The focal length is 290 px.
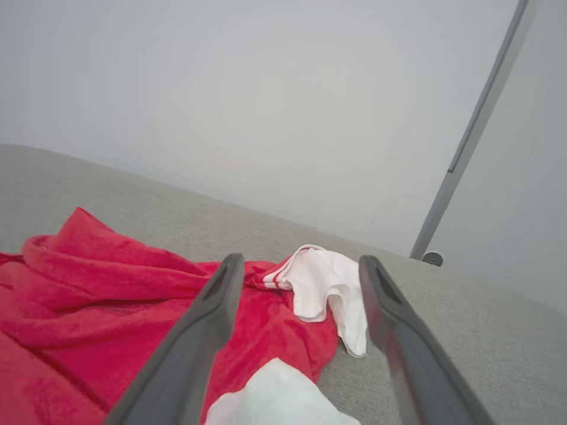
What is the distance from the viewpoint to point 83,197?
403mm

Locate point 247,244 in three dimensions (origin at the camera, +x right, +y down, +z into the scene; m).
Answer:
(-0.044, 0.040, 0.361)

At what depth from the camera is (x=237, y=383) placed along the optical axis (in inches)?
7.39

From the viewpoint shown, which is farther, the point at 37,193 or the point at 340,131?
the point at 340,131

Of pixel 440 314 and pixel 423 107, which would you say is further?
pixel 423 107

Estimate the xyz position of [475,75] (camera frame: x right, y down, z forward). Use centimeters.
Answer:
(30.3, -21.7, 43.7)

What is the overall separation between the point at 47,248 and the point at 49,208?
0.17 meters

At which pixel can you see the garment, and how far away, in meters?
[68,312], 0.223 meters

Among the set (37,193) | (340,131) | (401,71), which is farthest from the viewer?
(340,131)

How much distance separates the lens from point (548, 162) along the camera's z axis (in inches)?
18.30

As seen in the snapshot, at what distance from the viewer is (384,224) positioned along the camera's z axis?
594mm

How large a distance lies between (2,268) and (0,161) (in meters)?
0.37

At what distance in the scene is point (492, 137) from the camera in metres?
0.48

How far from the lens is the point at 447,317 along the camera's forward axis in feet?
1.02

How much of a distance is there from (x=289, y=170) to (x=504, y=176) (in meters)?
0.40

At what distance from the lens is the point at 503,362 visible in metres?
0.27

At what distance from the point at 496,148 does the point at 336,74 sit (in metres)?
0.31

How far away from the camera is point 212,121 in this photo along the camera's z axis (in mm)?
623
